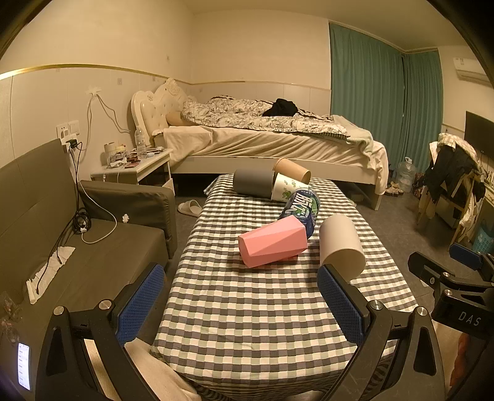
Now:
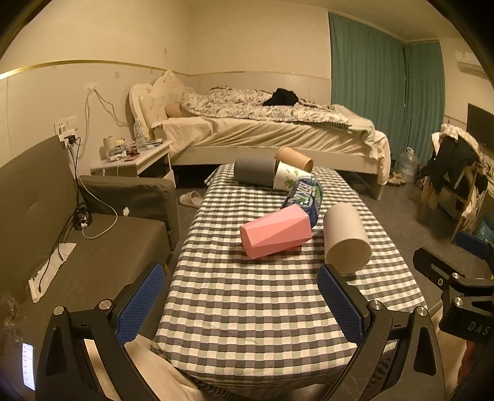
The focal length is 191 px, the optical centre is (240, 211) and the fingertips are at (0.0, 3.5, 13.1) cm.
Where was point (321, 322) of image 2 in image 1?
[316, 329]
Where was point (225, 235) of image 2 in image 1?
[224, 244]
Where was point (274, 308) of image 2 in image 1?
[271, 315]
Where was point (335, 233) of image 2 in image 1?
[331, 243]
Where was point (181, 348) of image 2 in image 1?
[179, 352]
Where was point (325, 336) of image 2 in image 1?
[319, 342]
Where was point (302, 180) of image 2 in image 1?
[299, 192]
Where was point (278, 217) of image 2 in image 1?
[275, 227]
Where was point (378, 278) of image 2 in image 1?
[373, 287]
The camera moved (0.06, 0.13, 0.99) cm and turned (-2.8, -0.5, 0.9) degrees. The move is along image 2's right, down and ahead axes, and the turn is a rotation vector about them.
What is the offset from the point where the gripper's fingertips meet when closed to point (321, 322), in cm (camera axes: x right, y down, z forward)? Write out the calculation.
Same point in image 1: (316, 329)
Lens distortion: too large to triangulate
Depth by eye ≈ 18.3 cm
Right of the camera ≈ 9.7 cm
Down from the camera ≈ 13.2 cm
Offset = (right, down, depth) − fingertips = (9.7, 13.2, 18.3) − (0.0, 3.5, 13.1) = (9.7, 9.7, 5.2) cm
Between the fingers? no
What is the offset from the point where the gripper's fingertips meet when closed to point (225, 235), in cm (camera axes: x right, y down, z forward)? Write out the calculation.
Same point in image 1: (224, 244)
Lens distortion: small
Without the rotation = (224, 244) rotated by (2.8, 0.5, -0.9) degrees = (226, 235)
Parallax in x = 226 − 225 = 1 px, too small to triangulate
Depth by eye ≈ 32.1 cm
Right of the camera = (x − centre x) × depth / focal length = (225 − 240) × 32.1 / 191 = -2.5 cm
Down from the camera = (y − centre y) × depth / focal length = (235 − 211) × 32.1 / 191 = 4.0 cm
Offset = (right, down, depth) − fingertips = (-2.5, 4.0, 32.1) − (0.0, 3.5, 13.1) = (-2.5, 0.5, 19.0) cm
Between the fingers? no
